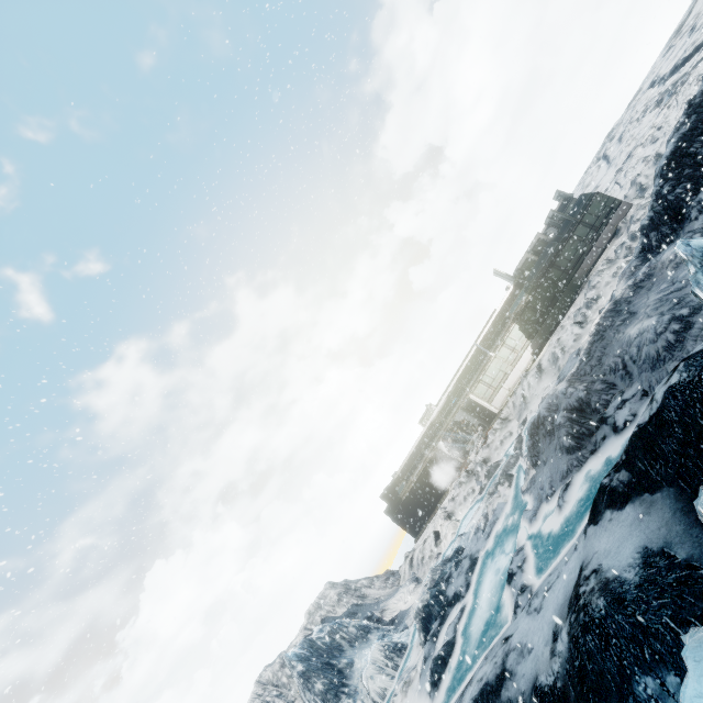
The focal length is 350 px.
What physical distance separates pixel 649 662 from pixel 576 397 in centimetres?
933

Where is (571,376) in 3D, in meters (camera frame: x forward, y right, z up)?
(14.35, 8.99, -1.01)

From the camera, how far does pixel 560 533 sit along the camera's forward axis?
11219 mm

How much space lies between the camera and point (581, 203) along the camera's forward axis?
90.1ft

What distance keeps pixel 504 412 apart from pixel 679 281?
18078 millimetres

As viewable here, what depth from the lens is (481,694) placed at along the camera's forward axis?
29.0ft

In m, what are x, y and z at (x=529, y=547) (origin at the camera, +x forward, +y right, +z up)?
(12.33, 6.26, -6.88)

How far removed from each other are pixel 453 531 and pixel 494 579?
10.7m

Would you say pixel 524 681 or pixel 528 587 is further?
pixel 528 587

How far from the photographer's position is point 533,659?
25.9 feet

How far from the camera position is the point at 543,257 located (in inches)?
1102

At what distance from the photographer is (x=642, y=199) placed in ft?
82.3

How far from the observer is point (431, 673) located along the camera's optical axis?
12.9 metres

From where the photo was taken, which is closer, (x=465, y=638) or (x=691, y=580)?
(x=691, y=580)

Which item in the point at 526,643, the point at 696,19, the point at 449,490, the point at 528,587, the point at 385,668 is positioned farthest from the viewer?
the point at 696,19

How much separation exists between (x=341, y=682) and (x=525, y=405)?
20595mm

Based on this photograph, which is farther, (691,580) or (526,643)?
(526,643)

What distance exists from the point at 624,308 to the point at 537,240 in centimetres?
1838

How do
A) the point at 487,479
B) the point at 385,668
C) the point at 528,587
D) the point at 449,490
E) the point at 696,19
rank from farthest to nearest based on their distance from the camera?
the point at 696,19, the point at 449,490, the point at 487,479, the point at 385,668, the point at 528,587

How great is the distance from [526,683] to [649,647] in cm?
377

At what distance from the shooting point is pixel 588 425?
12.2 metres

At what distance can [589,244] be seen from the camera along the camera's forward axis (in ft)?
87.8

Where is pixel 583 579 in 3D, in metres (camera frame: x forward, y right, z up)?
(7.40, 4.89, -4.80)
